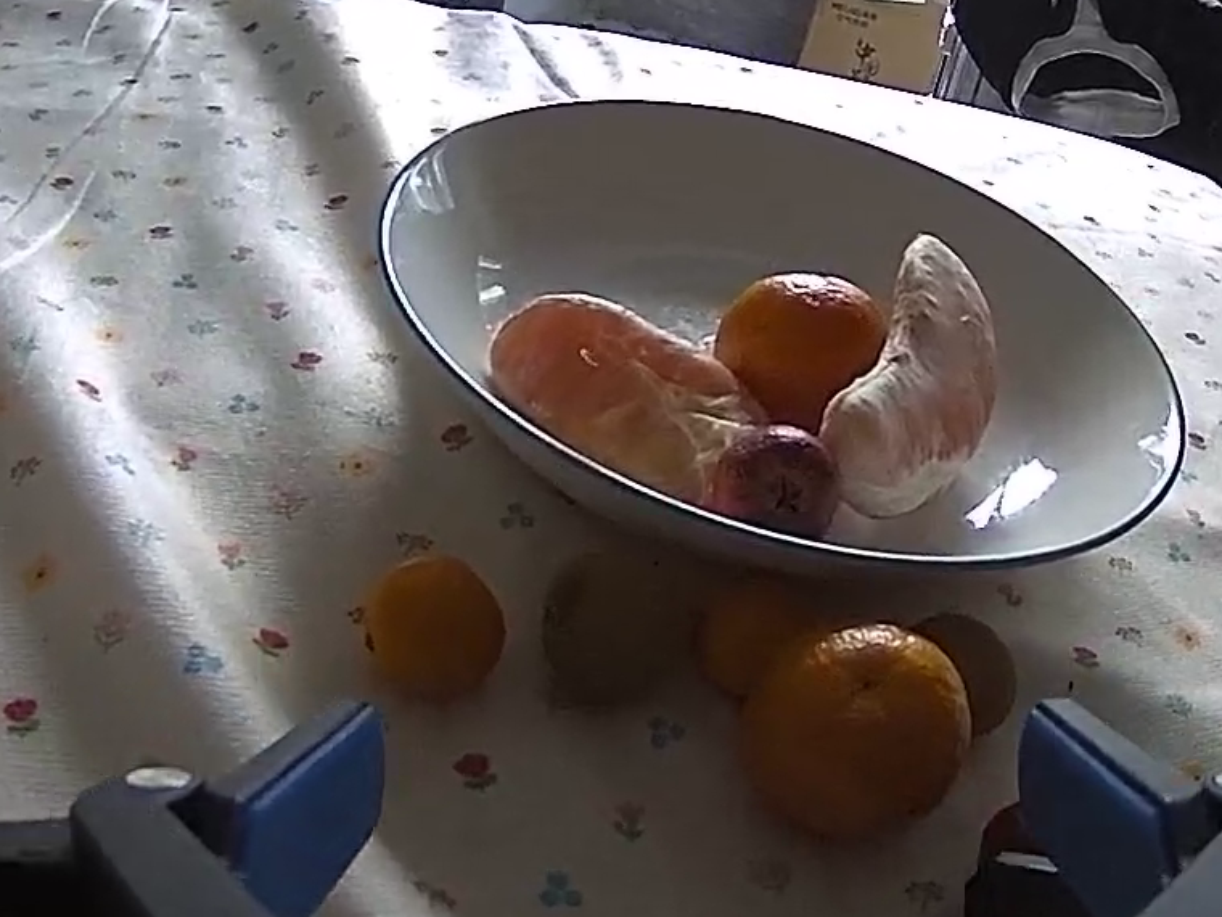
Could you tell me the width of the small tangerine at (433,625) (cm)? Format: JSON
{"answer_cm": 2.5}
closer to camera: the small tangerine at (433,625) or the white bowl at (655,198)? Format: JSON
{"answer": "small tangerine"}
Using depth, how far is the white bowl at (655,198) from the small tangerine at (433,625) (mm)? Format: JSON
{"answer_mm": 182}
